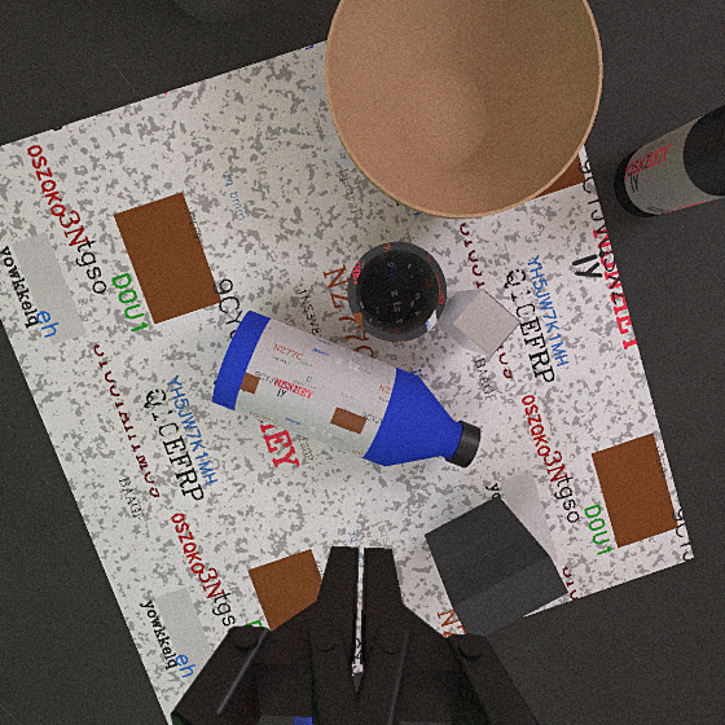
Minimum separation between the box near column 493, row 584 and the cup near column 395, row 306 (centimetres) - 14.4 centimeters
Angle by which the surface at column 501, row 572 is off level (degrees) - 89 degrees
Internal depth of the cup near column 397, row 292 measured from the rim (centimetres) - 5.6 centimeters
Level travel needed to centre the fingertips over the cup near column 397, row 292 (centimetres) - 7.8 centimeters
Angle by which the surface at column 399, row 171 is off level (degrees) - 47 degrees
